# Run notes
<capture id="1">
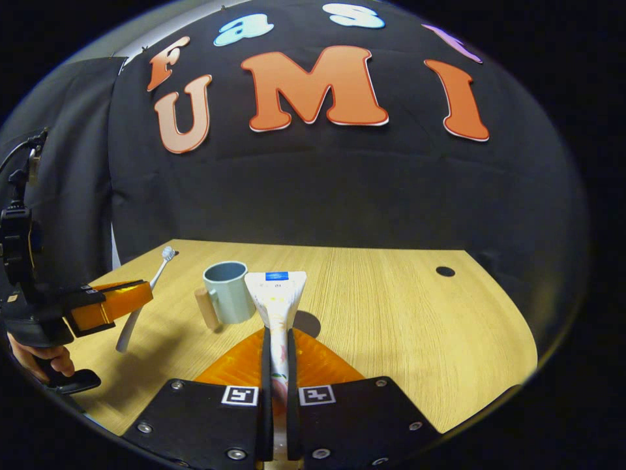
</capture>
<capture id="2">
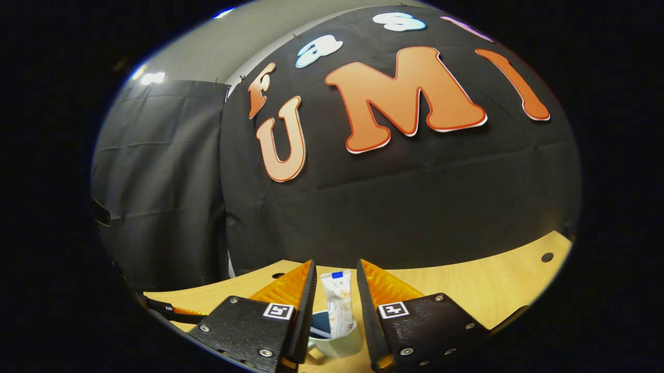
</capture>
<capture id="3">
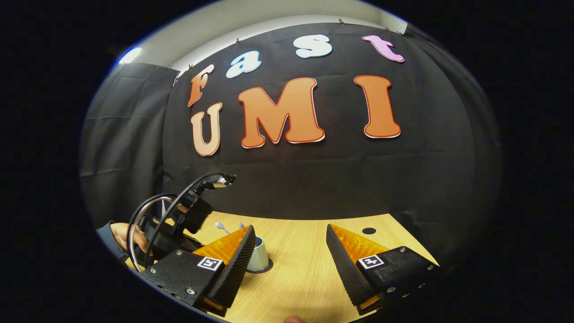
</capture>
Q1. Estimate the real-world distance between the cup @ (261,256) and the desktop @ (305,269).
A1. 12.1 centimetres.

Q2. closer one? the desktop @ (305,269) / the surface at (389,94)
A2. The desktop @ (305,269).

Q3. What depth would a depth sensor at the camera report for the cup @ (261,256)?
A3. 28.8 centimetres.

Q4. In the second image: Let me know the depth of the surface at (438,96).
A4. 25.1 centimetres.

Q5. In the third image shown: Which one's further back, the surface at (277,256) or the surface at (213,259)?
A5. The surface at (277,256).

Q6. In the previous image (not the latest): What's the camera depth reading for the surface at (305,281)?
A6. 10.1 centimetres.

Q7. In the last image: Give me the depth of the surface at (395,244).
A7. 27.8 centimetres.

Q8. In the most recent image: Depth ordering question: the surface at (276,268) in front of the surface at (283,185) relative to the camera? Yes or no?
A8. Yes.

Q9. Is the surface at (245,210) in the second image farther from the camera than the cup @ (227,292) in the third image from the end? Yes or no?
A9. Yes.

